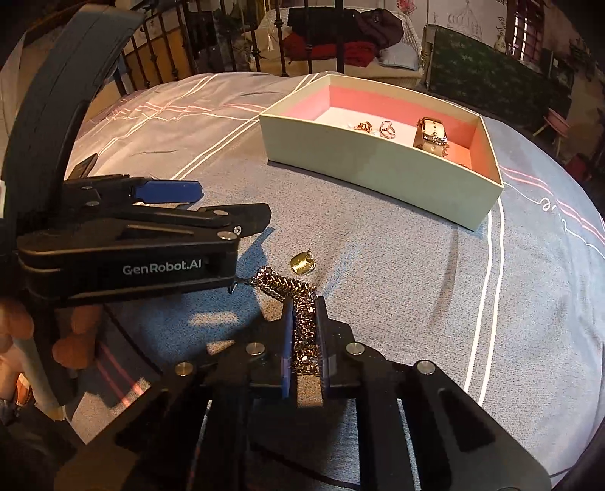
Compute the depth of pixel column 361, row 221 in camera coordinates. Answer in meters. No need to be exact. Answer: I'd say 0.16 meters.
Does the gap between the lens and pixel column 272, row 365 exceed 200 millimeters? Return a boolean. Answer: False
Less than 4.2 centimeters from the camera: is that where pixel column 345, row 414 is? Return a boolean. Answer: False
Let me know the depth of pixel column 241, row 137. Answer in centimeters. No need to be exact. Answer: Depth: 26 centimeters.
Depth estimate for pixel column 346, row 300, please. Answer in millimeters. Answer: I'd estimate 127 millimeters.
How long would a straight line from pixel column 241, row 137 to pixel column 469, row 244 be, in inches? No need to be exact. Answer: Somewhere around 11 inches.
